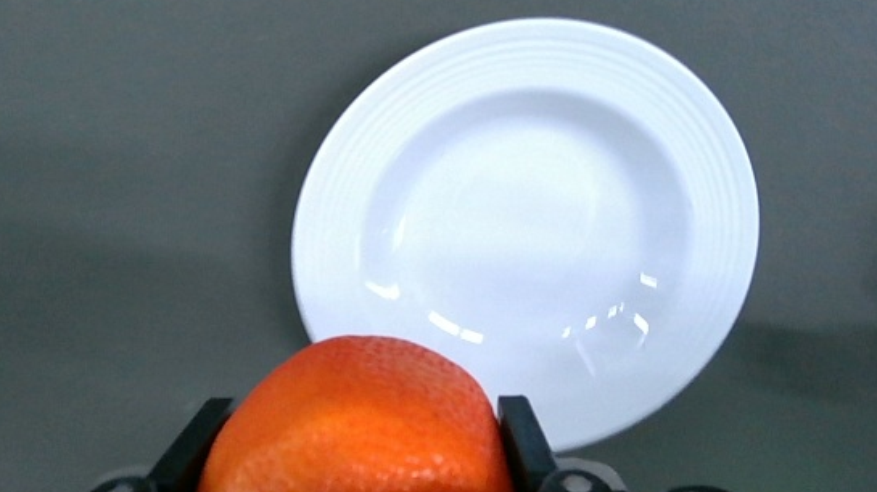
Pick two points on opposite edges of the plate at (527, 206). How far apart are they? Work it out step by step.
Physical size ≈ 21.4 cm
Edge pixels: (334, 125), (739, 307)
Apparent size = √((739 - 334)² + (307 - 125)²) = 444 px
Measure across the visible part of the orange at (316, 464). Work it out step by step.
Physical size ≈ 5.9 cm
Edge pixels: (206, 464), (506, 464)
Apparent size = 506 - 206 = 300 px
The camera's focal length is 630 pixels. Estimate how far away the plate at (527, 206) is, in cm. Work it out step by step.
Depth = focal length · physical size / apparent size = 630 · 21.4 / 444 = 30.4 cm
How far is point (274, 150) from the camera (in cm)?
30.9
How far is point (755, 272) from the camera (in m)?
0.338
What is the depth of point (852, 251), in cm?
33.8
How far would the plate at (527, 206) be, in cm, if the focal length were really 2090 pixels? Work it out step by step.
Depth = focal length · physical size / apparent size = 2090 · 21.4 / 444 = 100.7 cm
